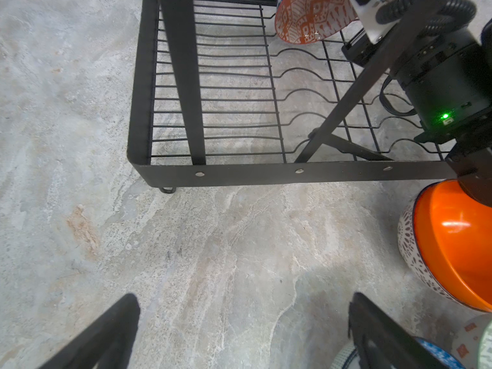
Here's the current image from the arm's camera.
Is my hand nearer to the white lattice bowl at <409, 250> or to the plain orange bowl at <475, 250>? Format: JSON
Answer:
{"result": "white lattice bowl"}
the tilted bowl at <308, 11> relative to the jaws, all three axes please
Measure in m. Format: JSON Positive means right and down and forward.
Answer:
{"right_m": 0.090, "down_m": -0.145, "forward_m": 0.291}
